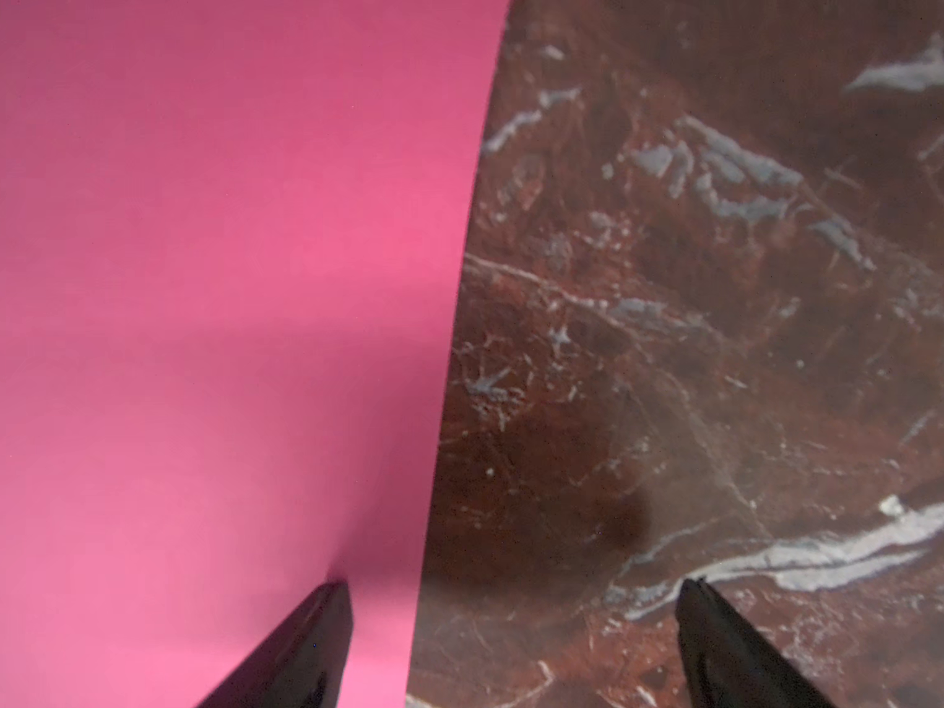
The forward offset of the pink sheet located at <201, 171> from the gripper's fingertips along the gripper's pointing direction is 1.2 centimetres.
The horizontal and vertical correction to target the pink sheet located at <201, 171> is 5.2 centimetres left and 8.4 centimetres up.
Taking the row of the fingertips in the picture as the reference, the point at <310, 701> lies below it.
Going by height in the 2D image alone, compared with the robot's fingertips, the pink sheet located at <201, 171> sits higher.
